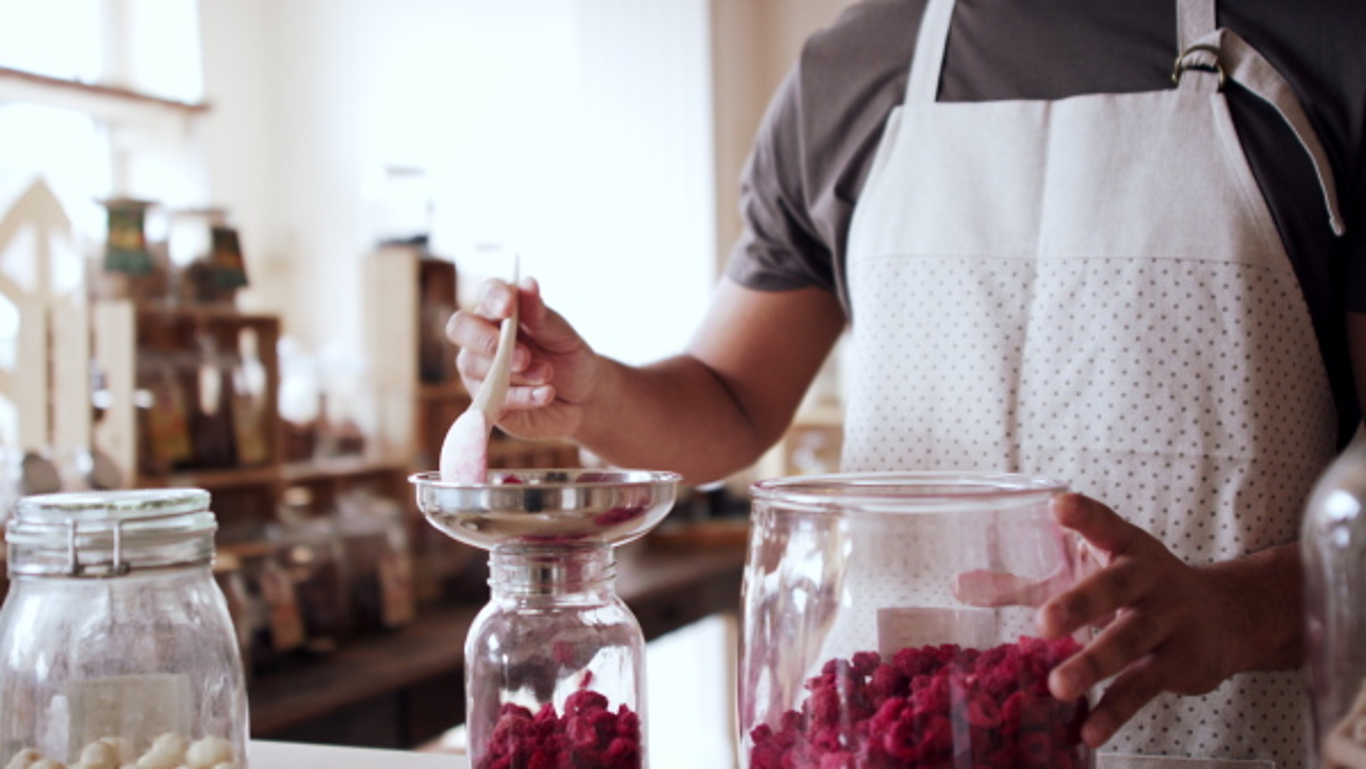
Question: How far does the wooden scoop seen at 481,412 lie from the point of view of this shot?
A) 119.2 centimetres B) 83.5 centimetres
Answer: A)

